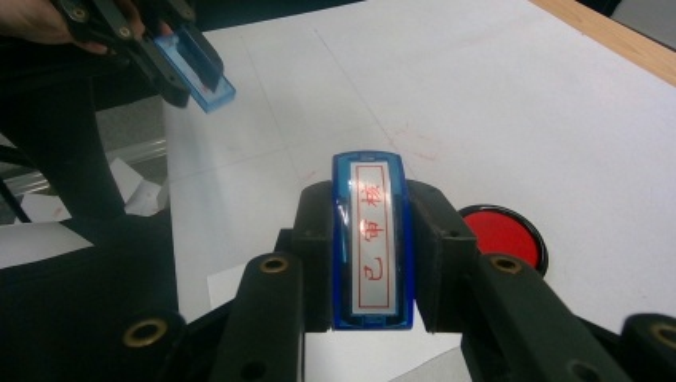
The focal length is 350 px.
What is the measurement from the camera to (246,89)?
1.243ft

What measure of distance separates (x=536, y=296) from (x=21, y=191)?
1607mm

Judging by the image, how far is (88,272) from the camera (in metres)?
0.263

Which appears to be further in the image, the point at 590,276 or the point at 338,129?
the point at 338,129

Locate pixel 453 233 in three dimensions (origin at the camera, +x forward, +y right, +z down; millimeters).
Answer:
(76, 25, 9)

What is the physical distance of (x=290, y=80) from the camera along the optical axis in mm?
385

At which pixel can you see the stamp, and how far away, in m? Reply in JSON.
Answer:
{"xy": [372, 239], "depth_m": 0.084}

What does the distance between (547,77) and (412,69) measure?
0.144m

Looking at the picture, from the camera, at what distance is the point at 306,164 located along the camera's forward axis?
1.009 feet

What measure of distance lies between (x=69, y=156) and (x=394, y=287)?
0.444 meters

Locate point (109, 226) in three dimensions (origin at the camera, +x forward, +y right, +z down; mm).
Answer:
(355, -235, 38)

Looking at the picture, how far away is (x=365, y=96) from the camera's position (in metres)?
0.362

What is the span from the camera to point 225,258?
25.4 cm

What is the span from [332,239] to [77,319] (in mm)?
245

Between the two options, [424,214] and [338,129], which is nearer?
[424,214]

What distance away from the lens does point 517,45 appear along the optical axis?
0.408 meters

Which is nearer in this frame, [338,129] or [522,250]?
[522,250]

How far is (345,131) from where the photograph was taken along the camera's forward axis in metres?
0.331
